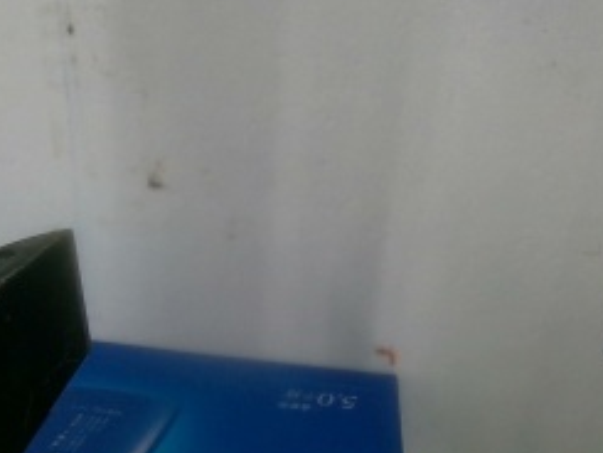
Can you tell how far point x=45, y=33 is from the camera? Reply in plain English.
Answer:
Relative to the camera, point x=45, y=33 sits at a depth of 23.5 cm.
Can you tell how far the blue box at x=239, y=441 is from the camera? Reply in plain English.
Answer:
Relative to the camera, the blue box at x=239, y=441 sits at a depth of 20.3 cm.
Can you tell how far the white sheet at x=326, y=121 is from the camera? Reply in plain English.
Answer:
Relative to the camera, the white sheet at x=326, y=121 sits at a depth of 23.0 cm.
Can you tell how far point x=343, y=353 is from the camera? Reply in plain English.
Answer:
Relative to the camera, point x=343, y=353 sits at a depth of 25.8 cm.
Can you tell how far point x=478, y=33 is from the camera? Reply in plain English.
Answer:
Relative to the camera, point x=478, y=33 sits at a depth of 21.4 cm.
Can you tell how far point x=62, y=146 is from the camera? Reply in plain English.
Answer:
Relative to the camera, point x=62, y=146 sits at a depth of 24.8 cm.
